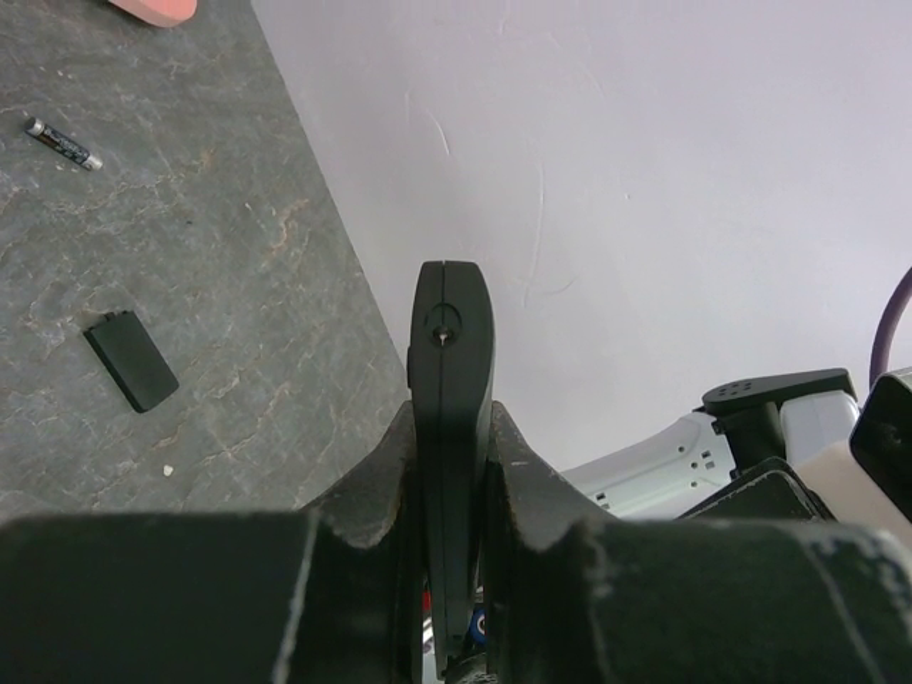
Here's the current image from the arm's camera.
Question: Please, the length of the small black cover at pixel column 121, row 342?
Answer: 5.9 cm.

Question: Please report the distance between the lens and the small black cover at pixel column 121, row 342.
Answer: 32.7 cm.

